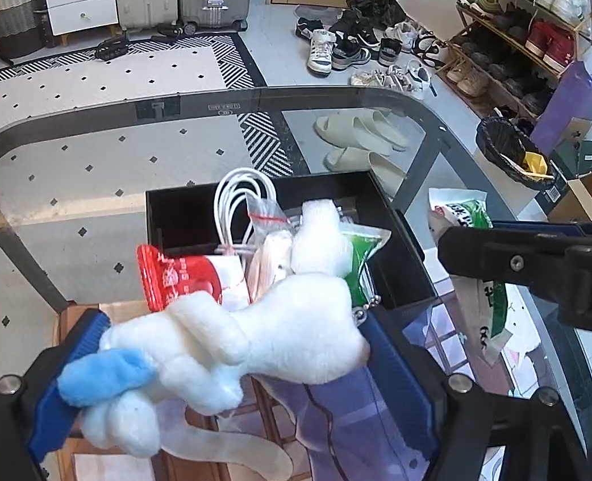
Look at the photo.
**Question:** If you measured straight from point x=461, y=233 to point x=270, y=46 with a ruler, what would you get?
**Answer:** 1614mm

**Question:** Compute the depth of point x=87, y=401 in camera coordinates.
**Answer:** 69mm

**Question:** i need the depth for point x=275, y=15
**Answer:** 1728mm

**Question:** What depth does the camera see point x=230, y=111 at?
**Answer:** 432mm

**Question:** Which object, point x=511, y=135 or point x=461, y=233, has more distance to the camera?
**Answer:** point x=511, y=135

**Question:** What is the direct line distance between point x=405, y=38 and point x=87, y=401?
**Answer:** 2036mm

